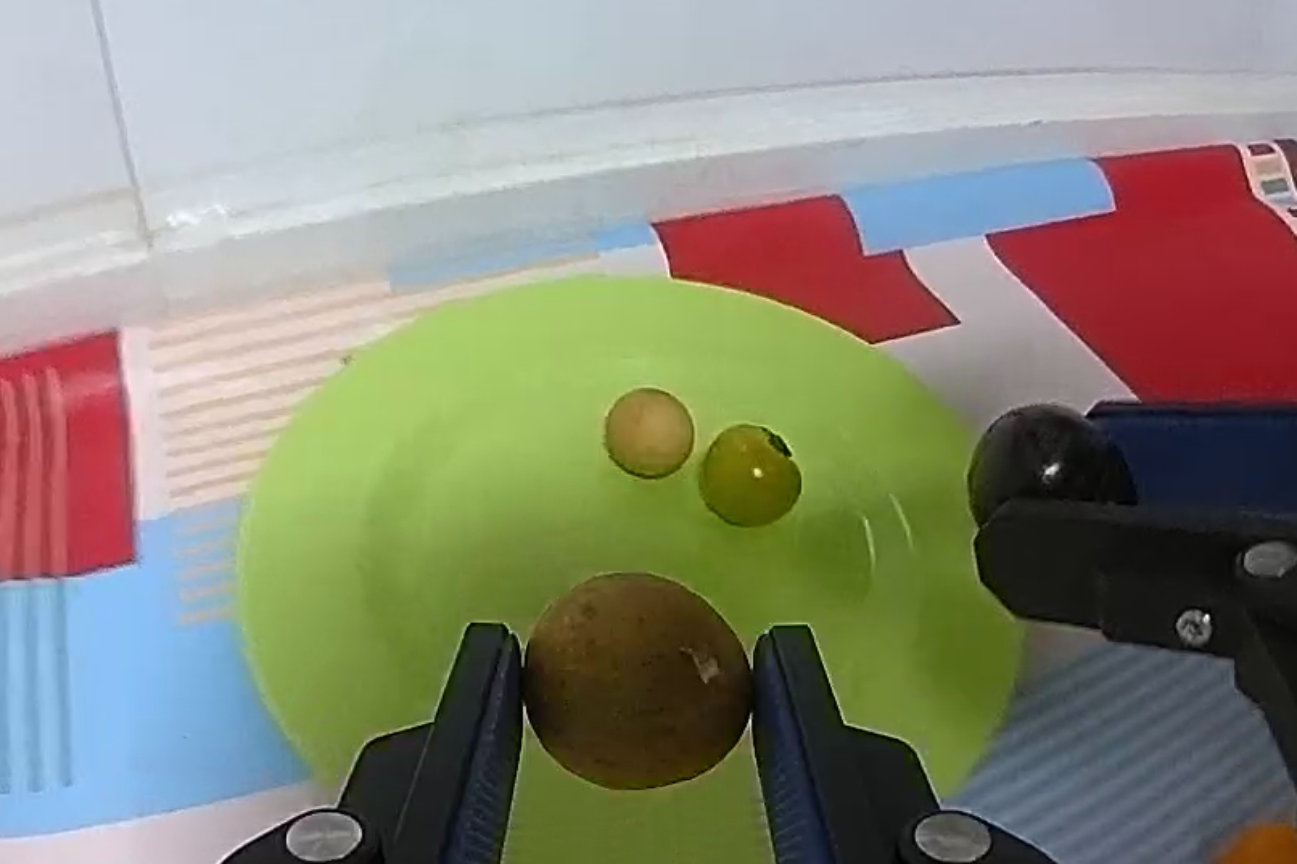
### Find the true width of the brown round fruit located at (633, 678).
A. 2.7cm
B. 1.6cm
A

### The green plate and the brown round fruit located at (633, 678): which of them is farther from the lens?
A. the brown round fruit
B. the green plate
B

